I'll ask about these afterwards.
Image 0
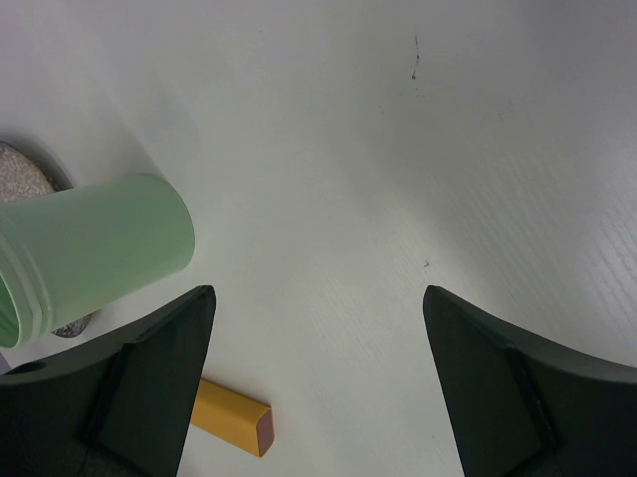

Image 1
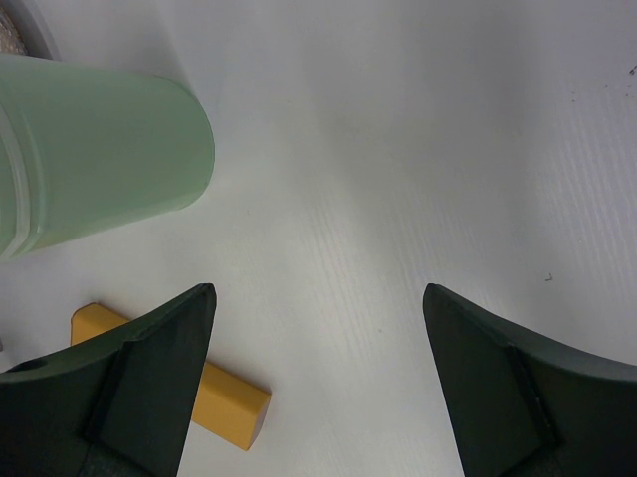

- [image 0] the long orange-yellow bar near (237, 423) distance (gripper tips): 305 mm
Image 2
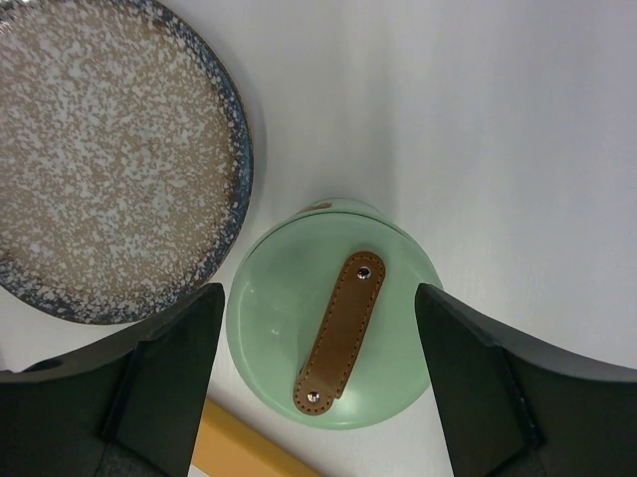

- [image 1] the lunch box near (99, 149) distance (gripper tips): 144 mm
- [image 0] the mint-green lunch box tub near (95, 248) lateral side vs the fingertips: left
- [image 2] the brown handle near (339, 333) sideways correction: right 9 mm
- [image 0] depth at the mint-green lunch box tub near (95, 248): 294 mm
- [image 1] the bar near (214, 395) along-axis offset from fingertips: 32 mm
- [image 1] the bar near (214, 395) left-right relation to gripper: left
